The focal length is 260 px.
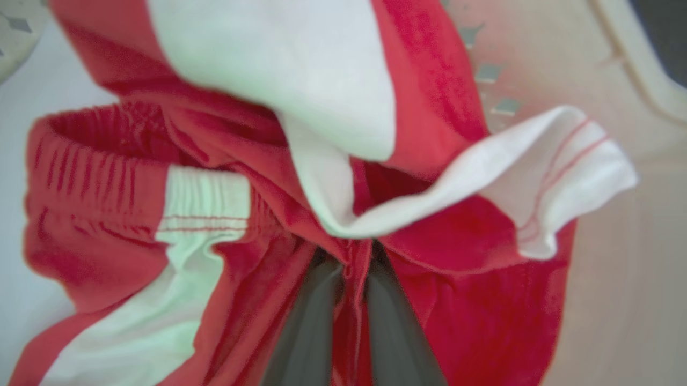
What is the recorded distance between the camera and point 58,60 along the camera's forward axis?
94 mm
